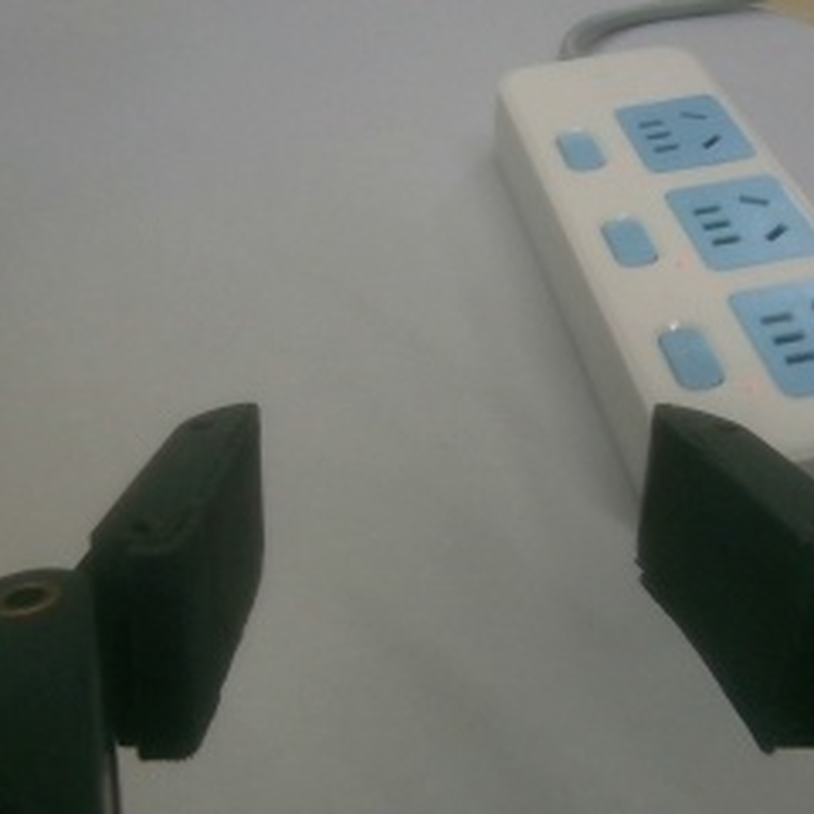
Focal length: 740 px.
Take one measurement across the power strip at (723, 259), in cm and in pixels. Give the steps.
Actual size ≈ 8.0 cm
Edge pixels: (587, 364), (805, 197)
Apparent size = √((805 − 587)² + (364 − 197)²) = 275 px
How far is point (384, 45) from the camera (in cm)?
32.1
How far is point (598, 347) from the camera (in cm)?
19.9
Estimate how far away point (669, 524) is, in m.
0.093
